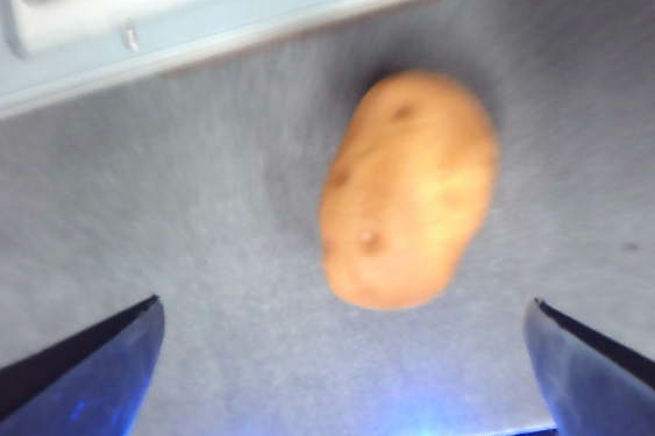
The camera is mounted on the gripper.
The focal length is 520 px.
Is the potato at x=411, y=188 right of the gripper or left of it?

Right.

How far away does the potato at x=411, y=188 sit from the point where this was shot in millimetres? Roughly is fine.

191 mm.

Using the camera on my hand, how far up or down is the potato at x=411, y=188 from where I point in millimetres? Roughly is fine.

Up by 10 mm.

